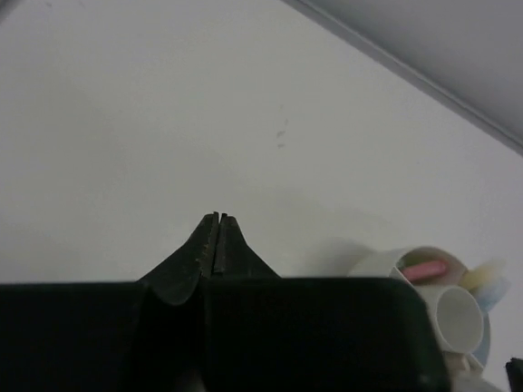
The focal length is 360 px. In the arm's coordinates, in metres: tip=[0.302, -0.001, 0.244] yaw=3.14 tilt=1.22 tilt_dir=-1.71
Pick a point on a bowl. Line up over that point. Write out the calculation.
Bowl: at (393, 262)
Going straight down, the gripper lands at: (147, 268)
Gap right in the image ≈ 0.231 m
Gap up in the image ≈ 0.003 m
Image right, in the arm's axes = (cos(yaw), sin(yaw)) = (cos(3.14), sin(3.14)) = (-1.000, 0.002)
Image up, in the arm's axes = (-sin(yaw), cos(yaw)) = (-0.002, -1.000)
Move = gap right × image right + gap up × image up = 0.231 × (-1.000, 0.002) + 0.003 × (-0.002, -1.000) = (-0.231, -0.003) m
Goal = tip + move = (0.302, -0.001) + (-0.231, -0.003) = (0.071, -0.004) m
Distance to move = √((-0.231)² + (-0.003)²) = 0.231 m
Lined up already (within 0.02 m)? 0.231 ≥ 0.02, so no
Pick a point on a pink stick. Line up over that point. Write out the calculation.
Pink stick: at (423, 272)
Going straight down, the gripper lands at: (147, 268)
Gap right in the image ≈ 0.286 m
Gap up in the image ≈ -0.006 m
Image right, in the arm's axes = (cos(yaw), sin(yaw)) = (cos(3.14), sin(3.14)) = (-1.000, 0.002)
Image up, in the arm's axes = (-sin(yaw), cos(yaw)) = (-0.002, -1.000)
Move = gap right × image right + gap up × image up = 0.286 × (-1.000, 0.002) + (-0.006) × (-0.002, -1.000) = (-0.286, 0.007) m
Goal = tip + move = (0.302, -0.001) + (-0.286, 0.007) = (0.016, 0.006) m
Distance to move = √((-0.286)² + 0.007²) = 0.286 m
Lined up already (within 0.02 m)? 0.286 ≥ 0.02, so no
